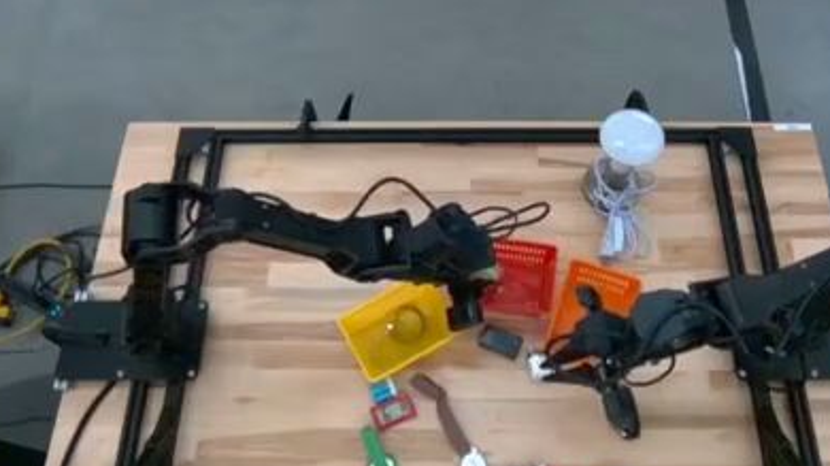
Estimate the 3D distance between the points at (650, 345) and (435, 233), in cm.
29.1
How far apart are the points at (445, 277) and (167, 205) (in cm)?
37.5
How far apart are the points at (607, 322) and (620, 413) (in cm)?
10.6
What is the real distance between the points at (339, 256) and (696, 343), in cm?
43.6
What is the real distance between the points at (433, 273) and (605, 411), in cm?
28.2
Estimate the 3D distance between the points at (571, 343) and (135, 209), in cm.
53.8
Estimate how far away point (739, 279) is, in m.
0.783
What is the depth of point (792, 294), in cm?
74.6
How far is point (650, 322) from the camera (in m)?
0.746
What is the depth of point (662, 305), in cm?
74.5
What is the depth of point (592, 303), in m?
0.870
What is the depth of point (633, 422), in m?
0.809
